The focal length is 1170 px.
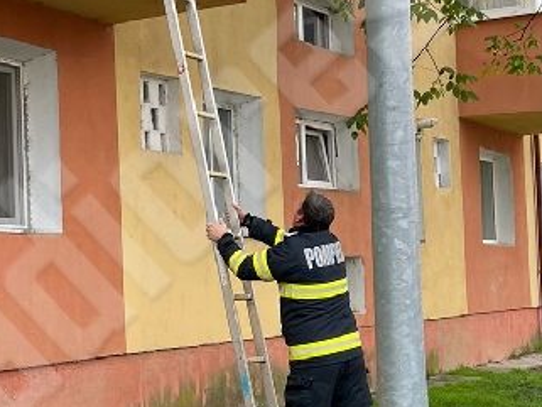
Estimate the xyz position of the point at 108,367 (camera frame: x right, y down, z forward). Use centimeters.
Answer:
(-127, 129, 914)

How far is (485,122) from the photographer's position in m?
17.8

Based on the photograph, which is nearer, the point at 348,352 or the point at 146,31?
the point at 348,352

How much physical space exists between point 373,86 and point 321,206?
11.0 ft

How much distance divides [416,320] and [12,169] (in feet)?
18.7

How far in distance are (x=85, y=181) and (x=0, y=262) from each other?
48.9 inches

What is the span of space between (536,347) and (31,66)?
42.2ft

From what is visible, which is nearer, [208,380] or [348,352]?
[348,352]

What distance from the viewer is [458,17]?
10134mm

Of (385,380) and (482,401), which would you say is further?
(482,401)

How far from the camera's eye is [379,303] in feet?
11.4

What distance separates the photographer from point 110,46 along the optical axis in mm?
9471

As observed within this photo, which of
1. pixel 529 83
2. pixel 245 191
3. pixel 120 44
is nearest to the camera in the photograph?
pixel 120 44

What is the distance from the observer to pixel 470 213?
17.2m

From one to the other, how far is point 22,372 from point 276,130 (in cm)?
458

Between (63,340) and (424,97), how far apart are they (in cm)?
402

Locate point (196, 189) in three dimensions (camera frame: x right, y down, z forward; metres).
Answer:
(-0.66, -0.12, 10.48)

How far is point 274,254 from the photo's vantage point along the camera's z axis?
6.62 m

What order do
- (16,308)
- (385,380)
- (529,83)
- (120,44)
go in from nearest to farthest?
(385,380), (16,308), (120,44), (529,83)

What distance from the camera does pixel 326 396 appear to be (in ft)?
21.9

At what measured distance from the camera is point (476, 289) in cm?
1725

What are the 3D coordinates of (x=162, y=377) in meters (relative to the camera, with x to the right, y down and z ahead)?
(-0.91, 1.47, 9.85)

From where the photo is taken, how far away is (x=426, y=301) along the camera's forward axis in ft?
50.6
